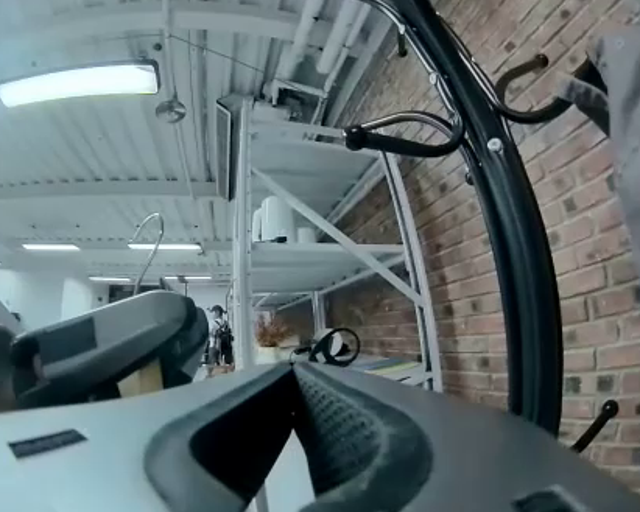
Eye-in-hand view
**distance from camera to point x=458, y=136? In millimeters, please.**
196 mm

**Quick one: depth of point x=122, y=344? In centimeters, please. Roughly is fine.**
9 cm

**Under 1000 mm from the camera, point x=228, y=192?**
no

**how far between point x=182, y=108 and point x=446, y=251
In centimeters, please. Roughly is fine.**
171 cm

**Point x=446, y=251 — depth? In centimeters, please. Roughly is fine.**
81 cm

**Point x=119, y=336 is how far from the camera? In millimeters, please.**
88 mm

